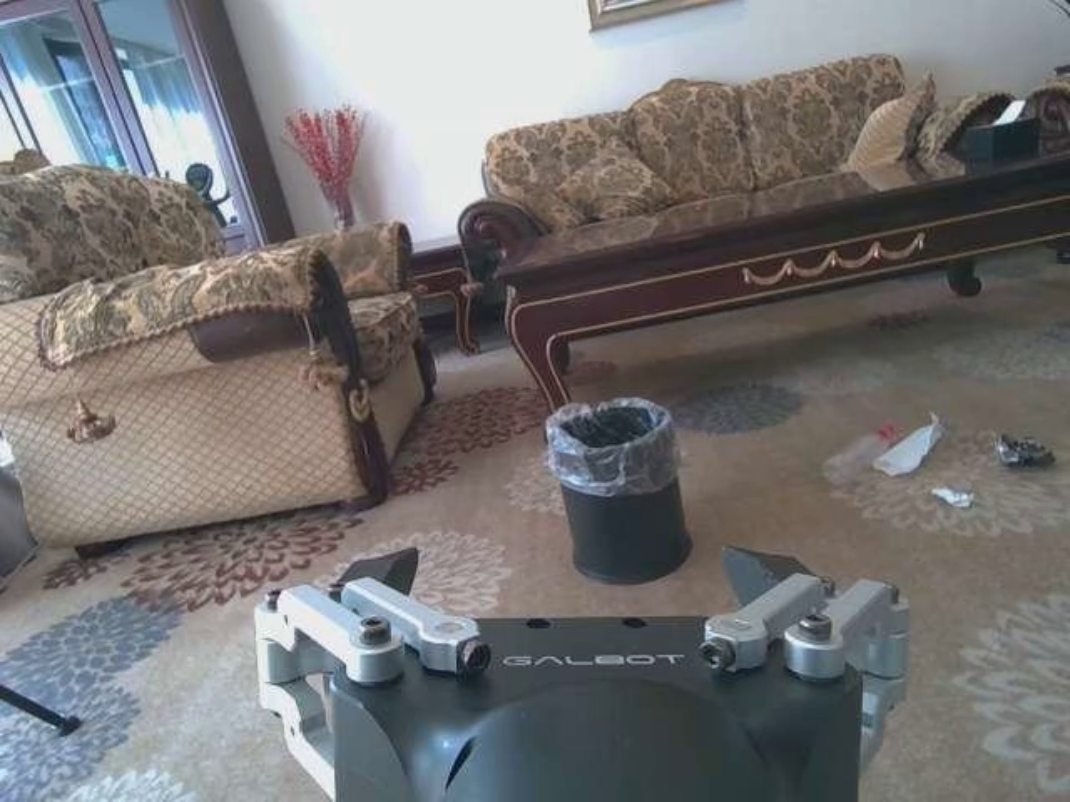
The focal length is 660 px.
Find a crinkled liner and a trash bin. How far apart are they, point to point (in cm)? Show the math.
Crinkled liner: pixel (641, 466), depth ≈ 110.3 cm
Trash bin: pixel (611, 510), depth ≈ 113.0 cm
Offset across the image ≈ 9.0 cm
Depth offset = 113.0 − 110.3 = 2.7 cm
Straight-line distance = √(offset across the image² + depth offset²) = √(9.0² + 2.7²) = 9.4 cm
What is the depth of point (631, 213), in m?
3.023
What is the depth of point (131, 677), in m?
1.206
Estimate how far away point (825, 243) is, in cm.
165.4
